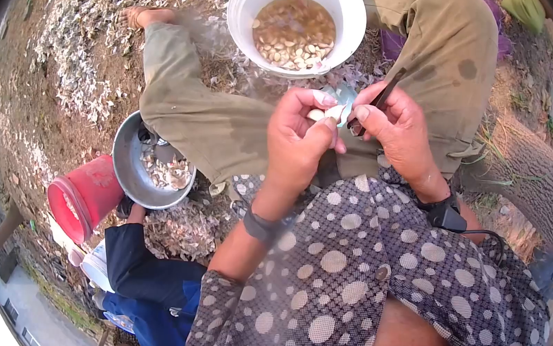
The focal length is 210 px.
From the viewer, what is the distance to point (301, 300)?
0.554 ft

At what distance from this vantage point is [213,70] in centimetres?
66.4

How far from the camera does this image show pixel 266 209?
10.71 inches

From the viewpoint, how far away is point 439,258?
0.500 ft

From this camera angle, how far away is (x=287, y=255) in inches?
9.38

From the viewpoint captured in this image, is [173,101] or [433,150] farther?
[173,101]

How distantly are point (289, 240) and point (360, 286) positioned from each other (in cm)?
11.7

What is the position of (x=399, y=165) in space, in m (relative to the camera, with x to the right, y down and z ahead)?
(0.139, -0.010, 0.214)

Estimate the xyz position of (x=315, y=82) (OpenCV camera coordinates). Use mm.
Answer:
(121, -287, 627)

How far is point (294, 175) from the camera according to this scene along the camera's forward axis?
22.8cm

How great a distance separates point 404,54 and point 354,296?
15.48 inches

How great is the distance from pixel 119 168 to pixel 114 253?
0.33 metres

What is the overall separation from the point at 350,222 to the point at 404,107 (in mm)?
146

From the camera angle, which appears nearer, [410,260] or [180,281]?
[410,260]

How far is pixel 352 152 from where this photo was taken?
13.00 inches

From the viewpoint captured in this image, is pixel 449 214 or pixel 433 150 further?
pixel 433 150

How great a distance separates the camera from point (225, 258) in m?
0.31

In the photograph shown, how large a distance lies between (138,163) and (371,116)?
886 mm

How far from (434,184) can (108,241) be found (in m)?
0.98

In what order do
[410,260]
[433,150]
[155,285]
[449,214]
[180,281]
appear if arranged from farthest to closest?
[180,281]
[155,285]
[433,150]
[449,214]
[410,260]

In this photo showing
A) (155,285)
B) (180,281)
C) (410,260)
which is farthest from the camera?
(180,281)

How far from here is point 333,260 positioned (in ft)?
0.65

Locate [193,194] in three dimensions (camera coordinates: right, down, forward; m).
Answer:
(-0.365, 0.092, 0.895)
